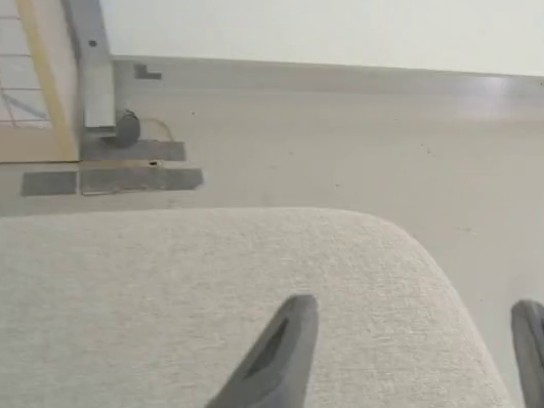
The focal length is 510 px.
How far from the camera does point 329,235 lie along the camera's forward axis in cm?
36.4

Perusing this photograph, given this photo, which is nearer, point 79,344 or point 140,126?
point 79,344

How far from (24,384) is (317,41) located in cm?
84.5

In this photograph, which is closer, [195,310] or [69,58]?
[195,310]

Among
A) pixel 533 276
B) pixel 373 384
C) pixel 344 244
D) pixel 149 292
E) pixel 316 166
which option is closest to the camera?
pixel 373 384

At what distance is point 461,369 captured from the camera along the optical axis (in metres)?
0.29

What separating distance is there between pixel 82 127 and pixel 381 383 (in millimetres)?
738

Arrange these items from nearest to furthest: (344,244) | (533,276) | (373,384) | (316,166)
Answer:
(373,384), (344,244), (533,276), (316,166)

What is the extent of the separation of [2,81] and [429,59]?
2.413ft

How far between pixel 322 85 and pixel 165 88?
318mm

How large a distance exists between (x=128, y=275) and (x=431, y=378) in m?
0.19

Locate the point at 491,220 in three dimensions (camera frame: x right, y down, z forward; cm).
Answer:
(40.4, 2.7, 88.3)

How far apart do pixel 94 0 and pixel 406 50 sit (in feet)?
1.79

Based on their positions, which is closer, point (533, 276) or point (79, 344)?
point (79, 344)

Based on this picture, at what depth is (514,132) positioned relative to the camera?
107.6cm

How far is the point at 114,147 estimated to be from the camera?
0.90 metres

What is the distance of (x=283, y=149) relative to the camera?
38.92 inches

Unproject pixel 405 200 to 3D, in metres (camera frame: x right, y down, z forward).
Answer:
(0.243, -0.009, 0.911)

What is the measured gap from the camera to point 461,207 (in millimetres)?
909

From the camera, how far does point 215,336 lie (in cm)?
28.8

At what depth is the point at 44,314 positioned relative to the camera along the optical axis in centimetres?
29.6

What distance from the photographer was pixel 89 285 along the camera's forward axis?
31.3 centimetres

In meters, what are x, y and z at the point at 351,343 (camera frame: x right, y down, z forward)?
(0.046, 0.082, 0.291)
